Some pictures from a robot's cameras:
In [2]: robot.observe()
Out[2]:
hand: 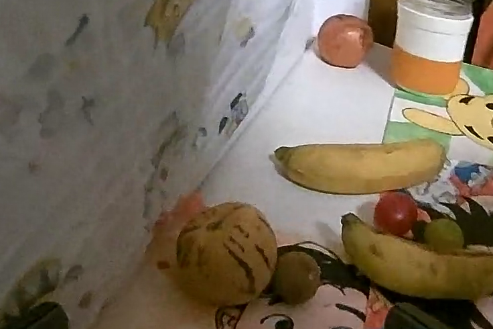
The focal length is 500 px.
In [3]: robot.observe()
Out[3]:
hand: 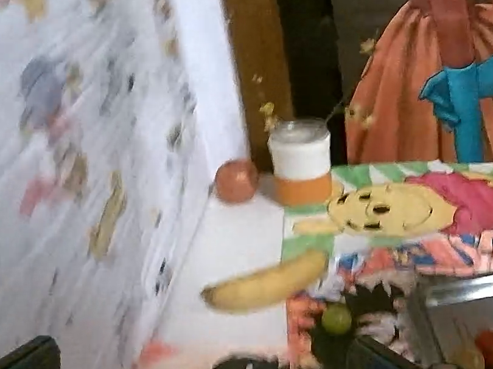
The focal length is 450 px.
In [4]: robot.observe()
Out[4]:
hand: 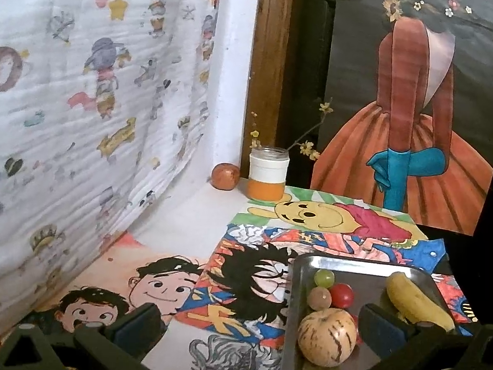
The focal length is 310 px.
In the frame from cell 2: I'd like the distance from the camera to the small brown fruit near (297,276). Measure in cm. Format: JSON {"value_cm": 26.4}
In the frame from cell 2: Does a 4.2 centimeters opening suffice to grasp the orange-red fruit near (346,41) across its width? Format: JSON {"value": false}
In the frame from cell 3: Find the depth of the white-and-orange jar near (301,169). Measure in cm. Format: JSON {"value_cm": 59.2}
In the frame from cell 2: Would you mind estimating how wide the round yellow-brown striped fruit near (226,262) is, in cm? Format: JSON {"value_cm": 5.3}
